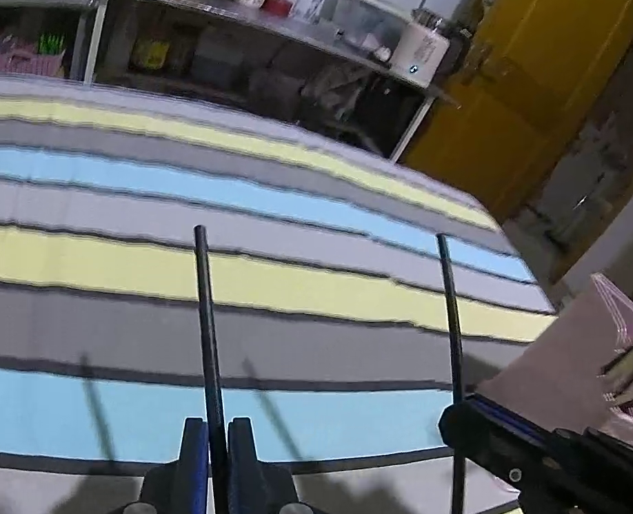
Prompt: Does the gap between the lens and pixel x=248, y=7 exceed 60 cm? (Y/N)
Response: Y

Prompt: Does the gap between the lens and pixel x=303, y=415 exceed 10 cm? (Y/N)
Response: Y

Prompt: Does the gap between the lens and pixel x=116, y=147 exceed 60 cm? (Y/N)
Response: N

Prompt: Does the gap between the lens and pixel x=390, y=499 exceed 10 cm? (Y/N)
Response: Y

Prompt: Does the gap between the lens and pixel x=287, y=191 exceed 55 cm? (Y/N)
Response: N

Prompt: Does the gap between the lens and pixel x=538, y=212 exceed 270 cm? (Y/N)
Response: Y

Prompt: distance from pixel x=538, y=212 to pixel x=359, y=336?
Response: roughly 369.6 cm

